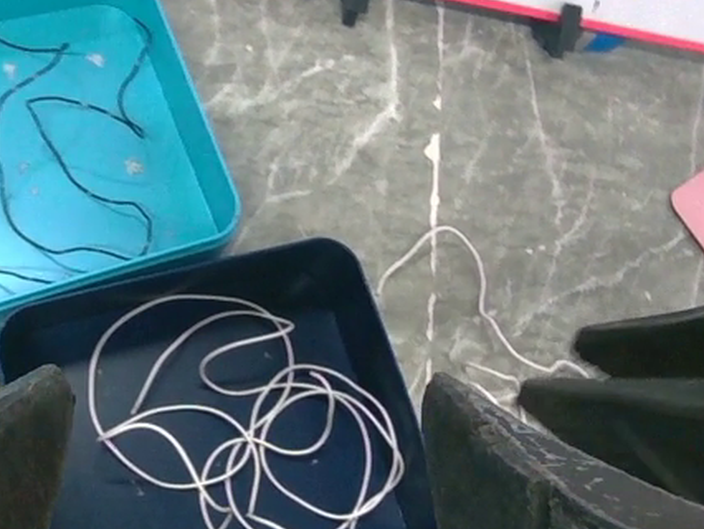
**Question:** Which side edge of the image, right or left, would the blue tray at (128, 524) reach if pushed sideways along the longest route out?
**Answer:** right

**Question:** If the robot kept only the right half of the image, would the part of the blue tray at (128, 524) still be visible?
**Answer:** no

